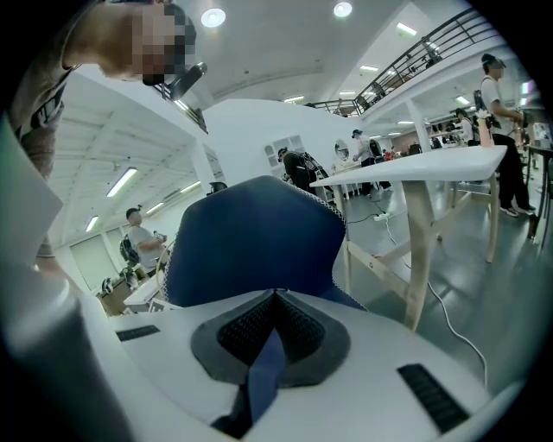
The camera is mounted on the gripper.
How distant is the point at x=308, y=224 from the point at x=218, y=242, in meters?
0.220

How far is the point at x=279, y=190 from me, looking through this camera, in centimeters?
33.3

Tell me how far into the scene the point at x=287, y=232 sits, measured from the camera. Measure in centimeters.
31.6

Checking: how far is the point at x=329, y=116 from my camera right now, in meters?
2.782

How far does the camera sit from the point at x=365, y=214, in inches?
72.8

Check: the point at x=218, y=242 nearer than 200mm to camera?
no

